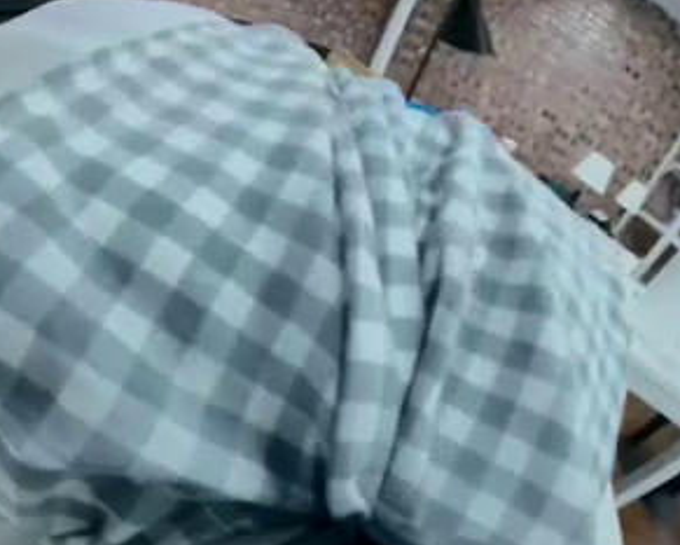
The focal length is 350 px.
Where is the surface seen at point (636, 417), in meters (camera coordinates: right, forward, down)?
(1.900, 1.698, 0.828)

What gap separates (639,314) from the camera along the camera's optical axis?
658mm

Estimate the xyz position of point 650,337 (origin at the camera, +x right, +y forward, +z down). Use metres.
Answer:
(0.696, 0.626, 0.113)

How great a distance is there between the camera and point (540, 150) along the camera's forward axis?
242.1 centimetres

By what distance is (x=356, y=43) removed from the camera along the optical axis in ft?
8.51

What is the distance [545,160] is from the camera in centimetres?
243.1

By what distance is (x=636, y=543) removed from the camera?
3.398 ft

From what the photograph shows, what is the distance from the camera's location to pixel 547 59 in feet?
7.12

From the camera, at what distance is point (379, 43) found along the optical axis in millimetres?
2536

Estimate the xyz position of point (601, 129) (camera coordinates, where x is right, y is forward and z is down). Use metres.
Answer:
(1.850, 2.199, -1.113)

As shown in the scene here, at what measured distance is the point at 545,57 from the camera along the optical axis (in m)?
2.17

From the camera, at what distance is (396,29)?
233.8cm
